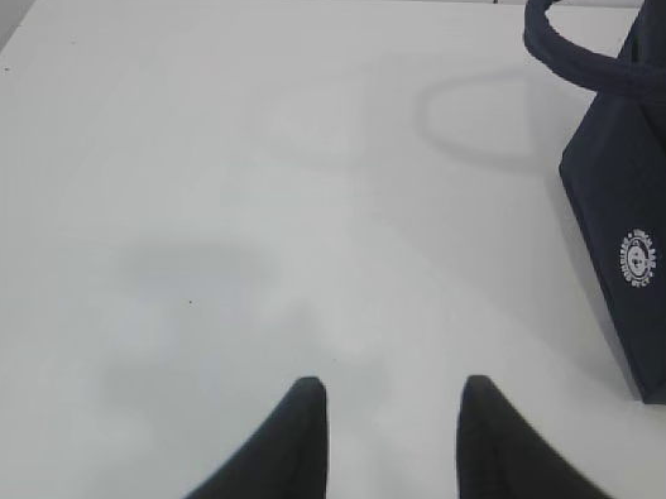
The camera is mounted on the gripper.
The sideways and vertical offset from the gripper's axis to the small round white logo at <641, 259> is 112 millimetres right and 27 millimetres down.
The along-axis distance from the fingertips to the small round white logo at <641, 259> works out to 157 millimetres.
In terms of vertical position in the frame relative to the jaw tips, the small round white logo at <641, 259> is further up.
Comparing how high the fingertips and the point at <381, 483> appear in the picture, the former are higher.
